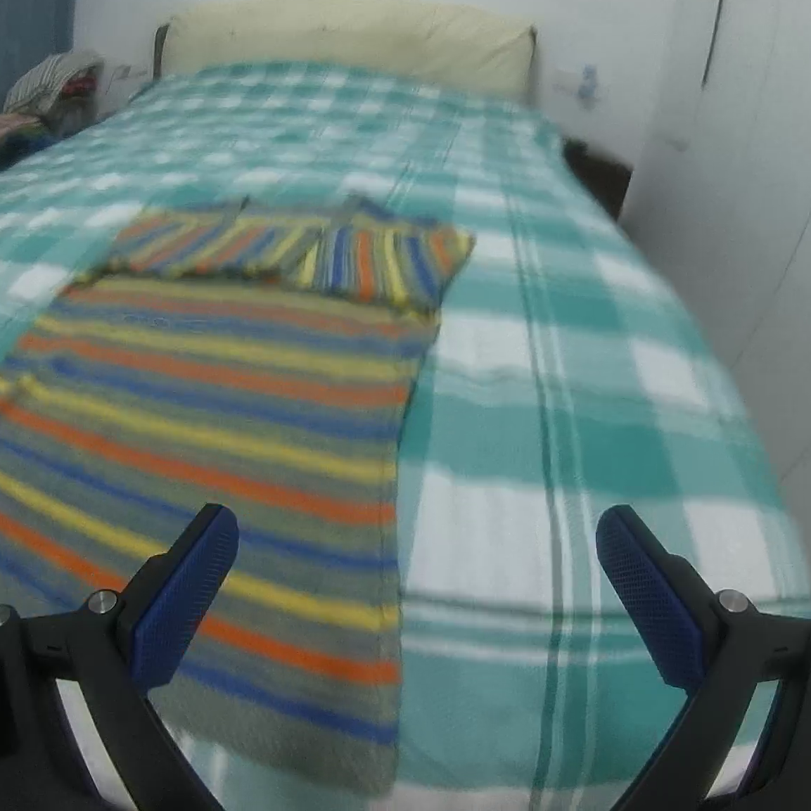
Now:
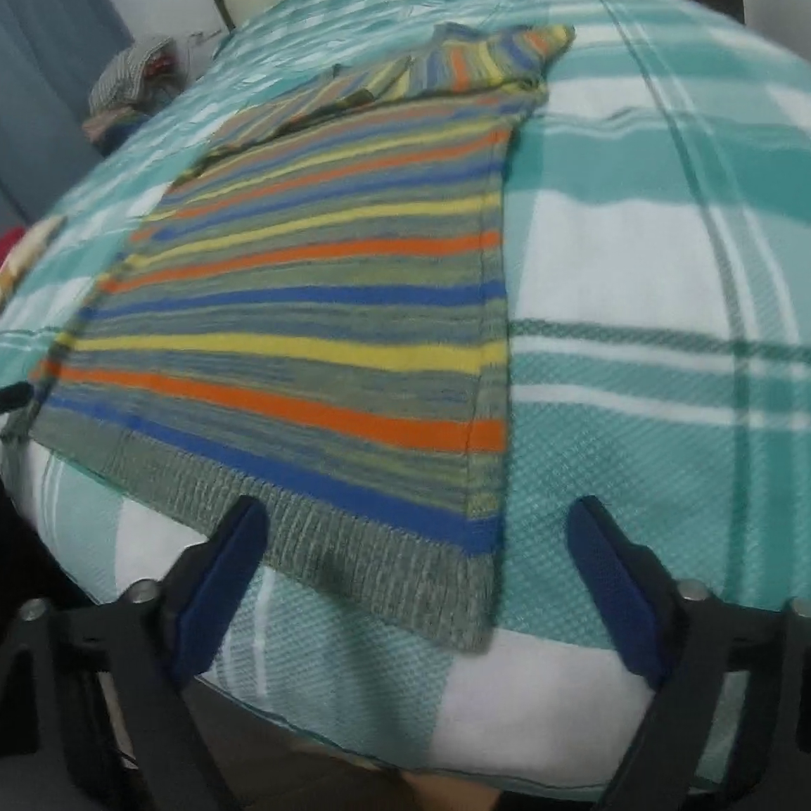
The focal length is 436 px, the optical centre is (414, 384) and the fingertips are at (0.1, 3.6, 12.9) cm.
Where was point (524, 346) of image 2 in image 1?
[411, 611]
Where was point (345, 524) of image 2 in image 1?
[286, 723]
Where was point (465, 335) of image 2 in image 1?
[368, 600]
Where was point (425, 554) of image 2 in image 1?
[349, 745]
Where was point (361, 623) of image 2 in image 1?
[303, 784]
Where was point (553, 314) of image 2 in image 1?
[433, 587]
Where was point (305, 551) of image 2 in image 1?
[253, 739]
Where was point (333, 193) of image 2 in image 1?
[242, 407]
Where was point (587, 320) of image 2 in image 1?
[457, 593]
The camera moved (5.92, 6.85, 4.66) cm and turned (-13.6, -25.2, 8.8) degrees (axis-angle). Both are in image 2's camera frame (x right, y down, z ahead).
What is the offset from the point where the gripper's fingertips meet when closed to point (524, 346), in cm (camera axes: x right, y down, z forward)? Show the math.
Same point in image 1: (411, 611)
Lens distortion: too large to triangulate
Depth by eye ~ 14.1 cm
Right of the camera = (x - centre x) * depth / focal length = (524 - 414) * 14.1 / 436 = 3.6 cm
Down from the camera = (y - centre y) * depth / focal length = (346 - 384) * 14.1 / 436 = -1.2 cm
From the fingertips = (right, down, depth) - fingertips = (3.6, -1.2, 14.1) - (0.1, 3.6, 12.9) = (3.5, -4.8, 1.2) cm
Between the fingers? no
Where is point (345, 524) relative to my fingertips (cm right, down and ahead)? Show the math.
Same point in image 1: (286, 723)
Lens distortion: too large to triangulate
Depth by eye ~ 12.8 cm
Right of the camera ~ -2.1 cm
Down from the camera ~ 4.3 cm
From the fingertips = (right, down, depth) - fingertips = (-2.1, 4.3, 12.8) - (0.1, 3.6, 12.9) = (-2.2, 0.7, -0.1) cm
Between the fingers? maybe
